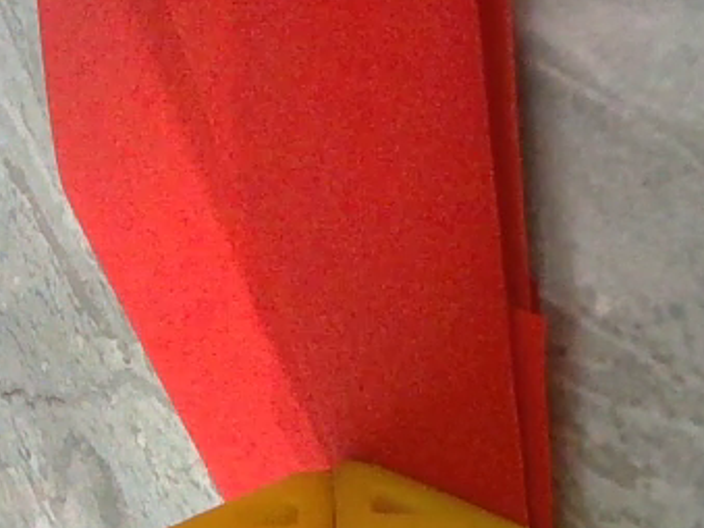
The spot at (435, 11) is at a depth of 7.0 centimeters.
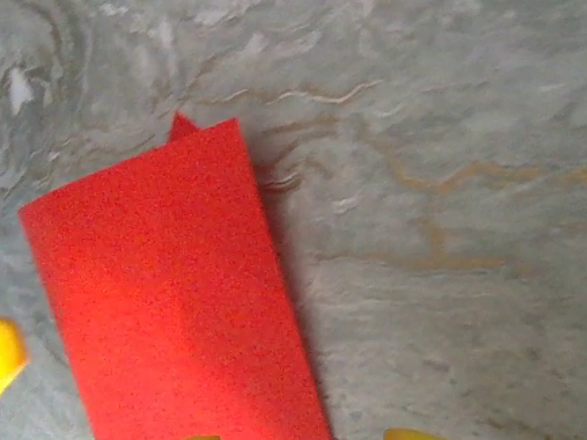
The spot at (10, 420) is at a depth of 28.3 centimeters.
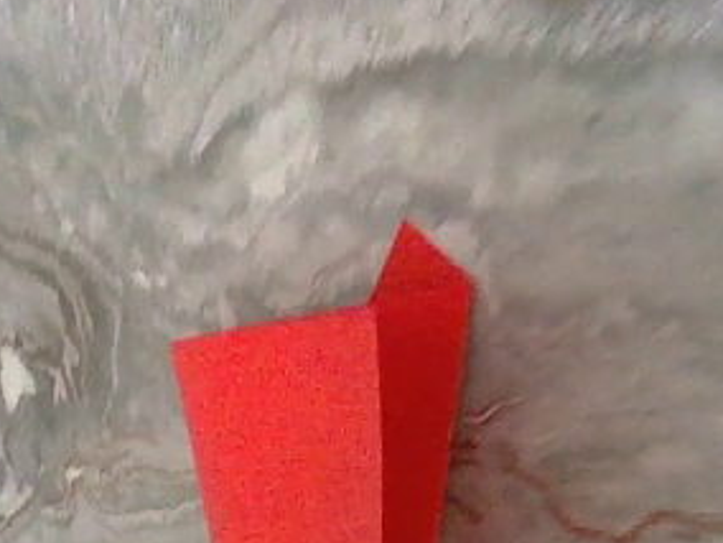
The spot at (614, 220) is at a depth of 13.5 centimeters.
